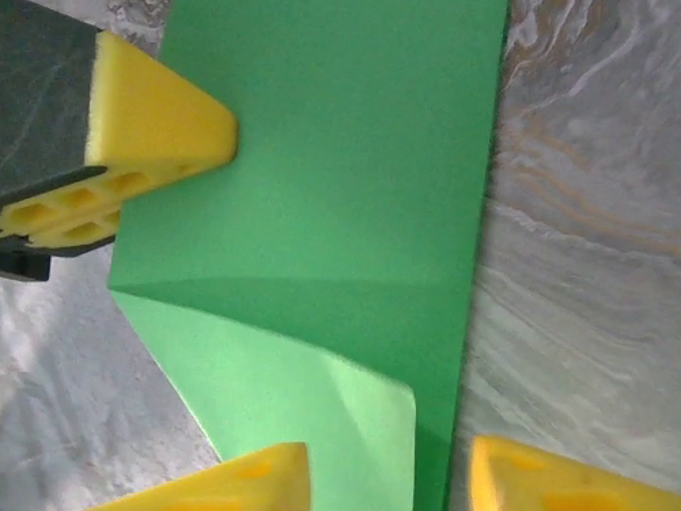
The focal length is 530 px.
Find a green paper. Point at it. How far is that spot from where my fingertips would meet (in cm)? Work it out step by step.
Where the fingertips would meet: at (391, 465), depth ≈ 9.3 cm
Green paper: at (333, 239), depth ≈ 14.7 cm
Ahead = object depth - fingertip depth = 14.7 - 9.3 = 5.4 cm
Right of the fingertips ≈ -1.5 cm
Down from the fingertips ≈ -4.2 cm
Straight-line distance = √(ahead² + right² + down²) = √(5.4² + (-1.5)² + (-4.2)²) = 7.0 cm
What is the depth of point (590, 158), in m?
0.12
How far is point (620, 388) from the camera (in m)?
0.12
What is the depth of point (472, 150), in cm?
14.1
